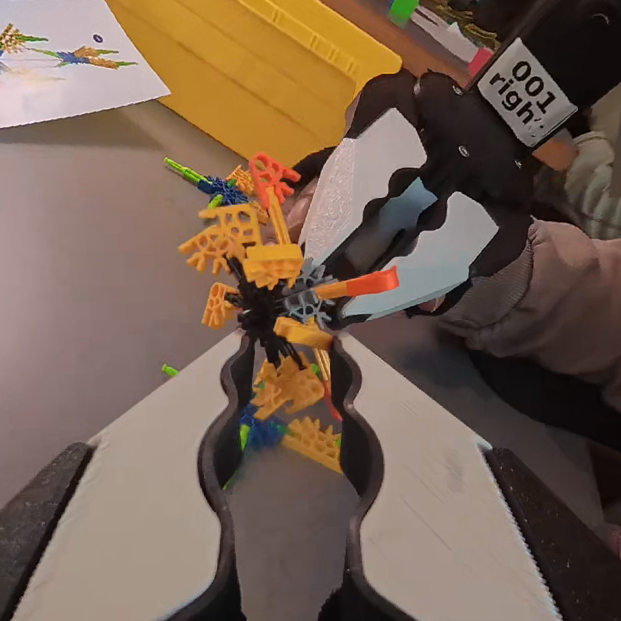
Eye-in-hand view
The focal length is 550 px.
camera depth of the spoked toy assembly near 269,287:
0.145 meters
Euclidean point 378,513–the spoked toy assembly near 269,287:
0.078 meters
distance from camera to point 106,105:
0.401 meters
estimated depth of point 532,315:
0.376 meters
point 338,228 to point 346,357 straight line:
0.067 meters
